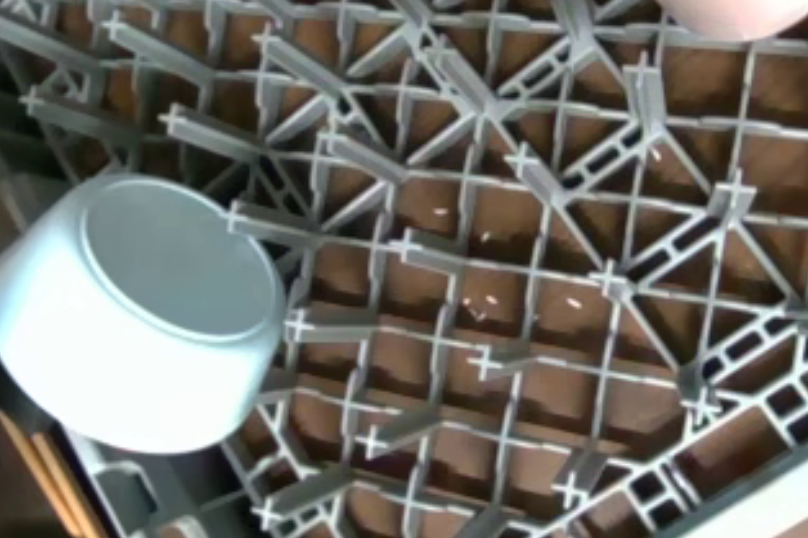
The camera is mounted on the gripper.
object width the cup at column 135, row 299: 10.7 centimeters
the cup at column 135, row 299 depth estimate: 29.6 centimeters
